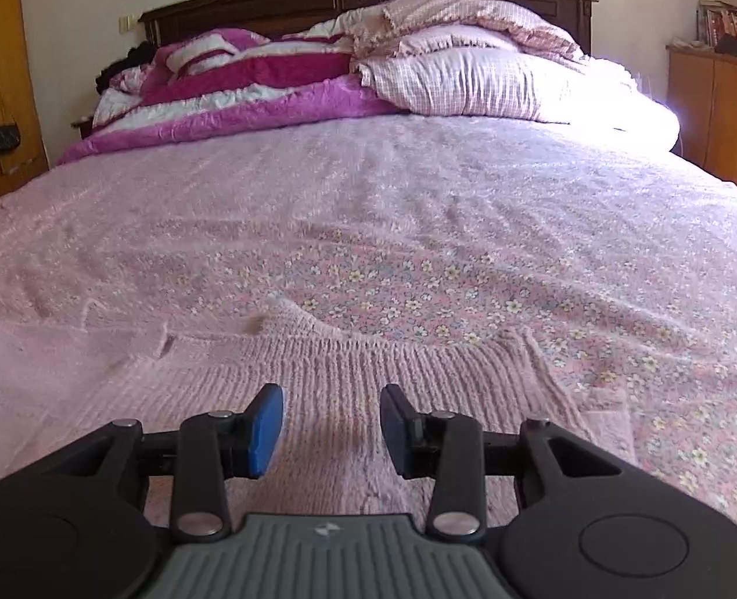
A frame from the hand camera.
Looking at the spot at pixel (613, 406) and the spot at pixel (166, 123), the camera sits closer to the spot at pixel (613, 406).
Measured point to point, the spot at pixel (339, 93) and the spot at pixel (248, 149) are 30.7 centimeters apart.
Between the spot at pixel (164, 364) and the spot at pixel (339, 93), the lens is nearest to the spot at pixel (164, 364).
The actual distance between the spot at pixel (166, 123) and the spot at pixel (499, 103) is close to 88.2 centimeters.
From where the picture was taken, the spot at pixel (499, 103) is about 97.2 centimeters away.
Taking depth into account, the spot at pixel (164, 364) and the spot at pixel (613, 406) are 24.8 centimeters apart.
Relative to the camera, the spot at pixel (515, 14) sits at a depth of 100.1 centimeters.
